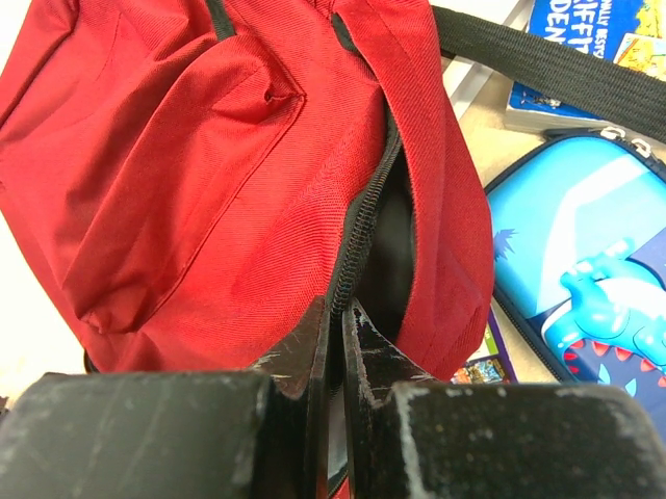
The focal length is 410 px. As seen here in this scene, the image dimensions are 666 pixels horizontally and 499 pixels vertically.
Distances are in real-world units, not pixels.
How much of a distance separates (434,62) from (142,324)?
0.25 m

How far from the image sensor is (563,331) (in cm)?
19.9

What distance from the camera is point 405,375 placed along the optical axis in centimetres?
7.9

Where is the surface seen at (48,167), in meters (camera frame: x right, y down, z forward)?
(-0.206, -0.062, 0.284)

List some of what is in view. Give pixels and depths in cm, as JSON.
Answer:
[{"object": "blue patterned pencil case", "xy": [583, 282], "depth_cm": 19.5}, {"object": "book", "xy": [588, 31], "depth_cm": 21.5}]

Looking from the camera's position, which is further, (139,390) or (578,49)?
(578,49)

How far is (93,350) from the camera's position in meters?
0.29

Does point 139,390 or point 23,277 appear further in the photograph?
point 23,277

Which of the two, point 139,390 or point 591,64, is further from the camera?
point 591,64

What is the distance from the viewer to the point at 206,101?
0.24m

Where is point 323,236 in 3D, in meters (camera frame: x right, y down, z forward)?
(-0.008, -0.008, 0.171)

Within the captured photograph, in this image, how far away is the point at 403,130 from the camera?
0.15m

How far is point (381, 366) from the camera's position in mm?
84

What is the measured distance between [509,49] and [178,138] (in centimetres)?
19.8

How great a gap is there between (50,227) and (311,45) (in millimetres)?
216

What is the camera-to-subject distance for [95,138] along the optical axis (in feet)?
0.84

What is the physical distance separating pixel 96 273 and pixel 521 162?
274mm

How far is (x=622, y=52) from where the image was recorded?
0.21m
